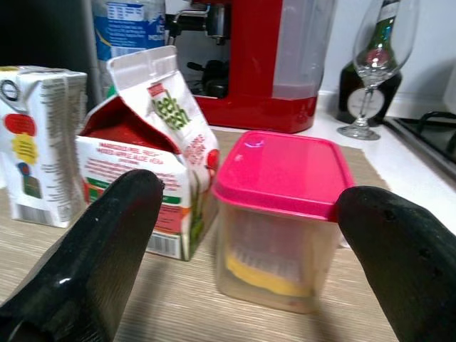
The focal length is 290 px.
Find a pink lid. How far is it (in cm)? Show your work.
Pixel: (283, 171)
Edges: (224, 163), (353, 185)
Span in pixels = √((353 - 224)² + (185 - 163)²) = 131 px
Actual span ≈ 5.9 cm
Distance = focal length × actual span / span in pixels = 290 × 5.9 / 131 = 13.1 cm
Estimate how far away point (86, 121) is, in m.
0.144
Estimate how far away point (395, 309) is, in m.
0.073
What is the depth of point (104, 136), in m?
0.148
